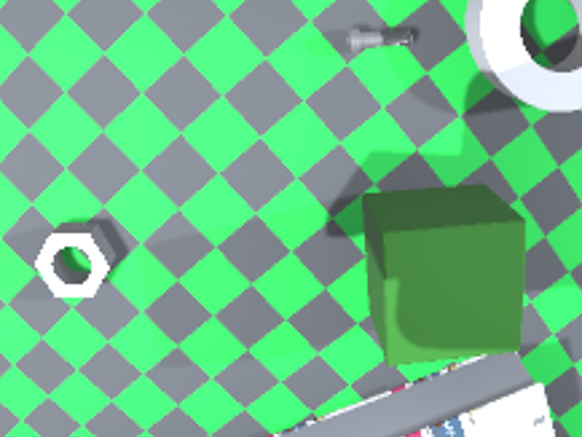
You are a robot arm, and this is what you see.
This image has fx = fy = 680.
the nut at (65,274) distance from viewpoint ... 25.4 cm
the block at (443,272) observed depth ... 21.4 cm
the spot at (400,159) z distance from camera ... 25.3 cm
